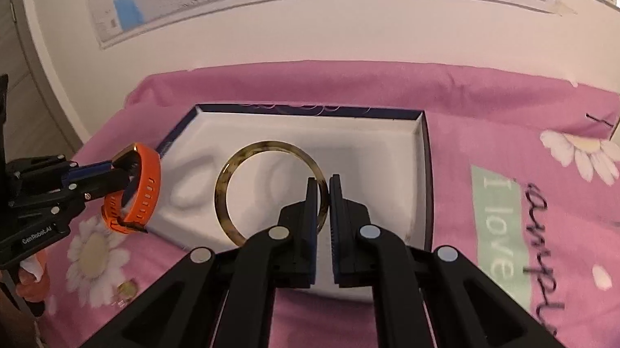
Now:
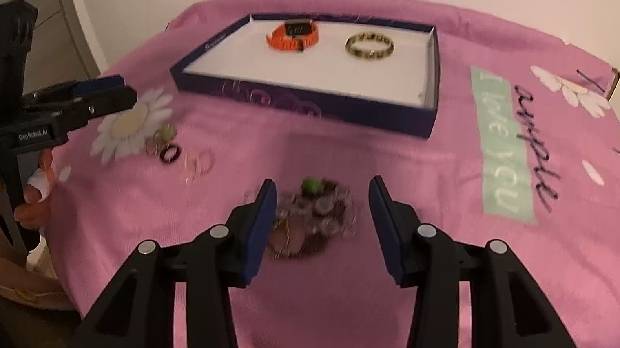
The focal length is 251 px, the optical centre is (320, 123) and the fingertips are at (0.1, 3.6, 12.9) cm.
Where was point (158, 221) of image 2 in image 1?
out of view
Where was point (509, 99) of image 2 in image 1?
[518, 210]
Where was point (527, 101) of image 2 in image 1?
[539, 211]
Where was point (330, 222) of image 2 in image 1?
out of view
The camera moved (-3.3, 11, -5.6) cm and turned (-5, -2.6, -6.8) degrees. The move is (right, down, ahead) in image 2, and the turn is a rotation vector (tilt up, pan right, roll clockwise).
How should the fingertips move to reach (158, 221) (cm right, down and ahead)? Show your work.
Same point in image 1: out of view, so can't triangulate
Depth ≈ 15.1 cm
Right of the camera ≈ -12.4 cm
Down from the camera ≈ 7.5 cm
From the fingertips = (right, down, depth) - fingertips = (-12.4, 7.5, 15.1) - (0.1, 3.6, 12.9) = (-12.5, 3.9, 2.2) cm
Between the fingers? no
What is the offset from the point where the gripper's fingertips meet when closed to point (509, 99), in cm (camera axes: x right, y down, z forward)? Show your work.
Same point in image 1: (518, 210)
Lens distortion: too large to triangulate
Depth ≈ 21.4 cm
Right of the camera ≈ 20.5 cm
Down from the camera ≈ -2.6 cm
From the fingertips = (right, down, depth) - fingertips = (20.5, -2.6, 21.4) - (0.1, 3.6, 12.9) = (20.4, -6.2, 8.5) cm
Between the fingers? no
